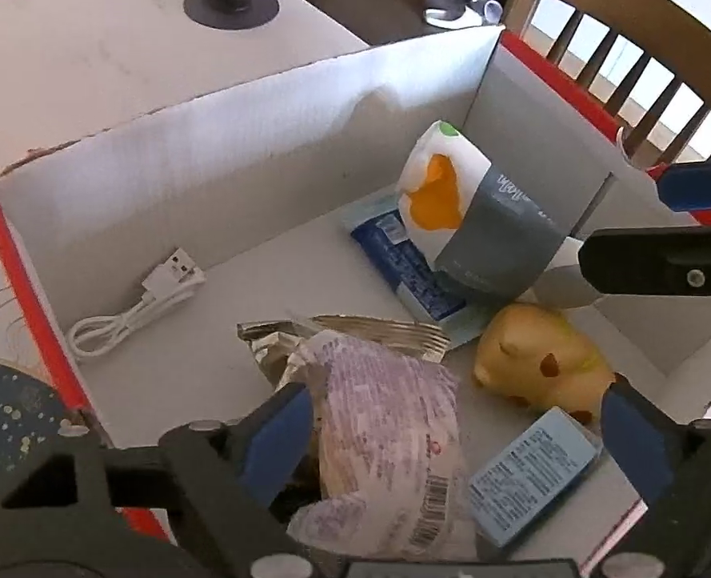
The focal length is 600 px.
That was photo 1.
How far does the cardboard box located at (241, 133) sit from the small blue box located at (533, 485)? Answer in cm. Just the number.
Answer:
19.8
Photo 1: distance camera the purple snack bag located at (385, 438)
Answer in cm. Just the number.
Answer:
20.2
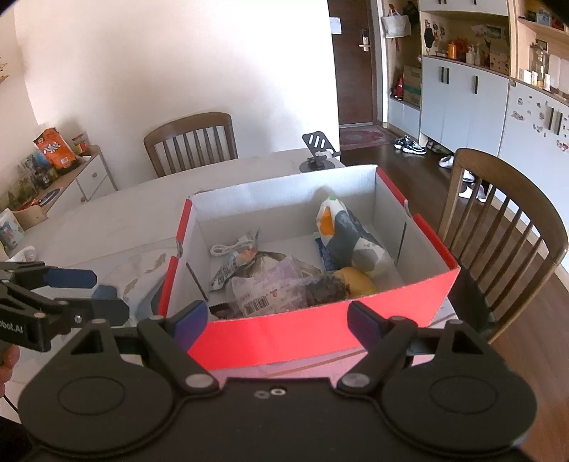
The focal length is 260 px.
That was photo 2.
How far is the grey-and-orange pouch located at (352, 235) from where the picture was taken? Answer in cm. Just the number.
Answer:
29.2
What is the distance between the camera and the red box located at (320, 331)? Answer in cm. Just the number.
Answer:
22.9
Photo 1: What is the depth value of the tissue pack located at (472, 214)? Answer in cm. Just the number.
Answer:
26.8
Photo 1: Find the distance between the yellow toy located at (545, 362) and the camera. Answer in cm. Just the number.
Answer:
26.4
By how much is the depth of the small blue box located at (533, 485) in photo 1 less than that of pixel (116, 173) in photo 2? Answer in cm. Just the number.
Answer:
101.4
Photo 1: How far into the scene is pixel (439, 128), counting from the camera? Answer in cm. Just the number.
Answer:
26.6
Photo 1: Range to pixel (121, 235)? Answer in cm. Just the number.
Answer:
24.9
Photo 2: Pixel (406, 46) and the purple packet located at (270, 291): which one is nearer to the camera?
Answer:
purple packet located at (270, 291)
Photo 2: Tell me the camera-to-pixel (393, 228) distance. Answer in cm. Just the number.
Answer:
33.8
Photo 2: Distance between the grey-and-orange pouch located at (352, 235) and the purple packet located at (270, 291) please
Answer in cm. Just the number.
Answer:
11.1
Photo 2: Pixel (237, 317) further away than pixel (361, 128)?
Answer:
no
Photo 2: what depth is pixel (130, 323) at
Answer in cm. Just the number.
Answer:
33.7
